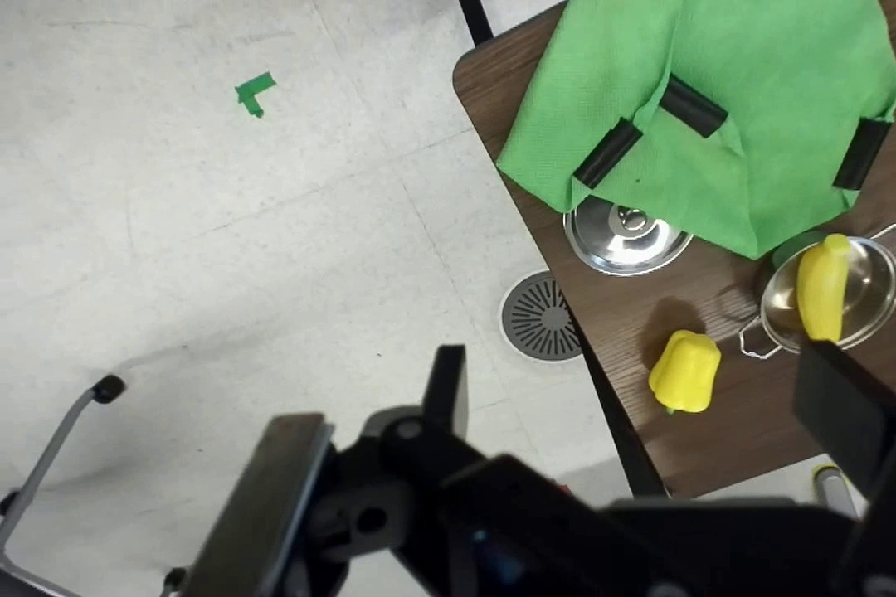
[INFO] real length of the shiny round metal lid: 9cm
[INFO] breadth of the shiny round metal lid: 5cm
[INFO] range the pot at x=871, y=285 to the shiny round metal lid at x=614, y=252: 20cm
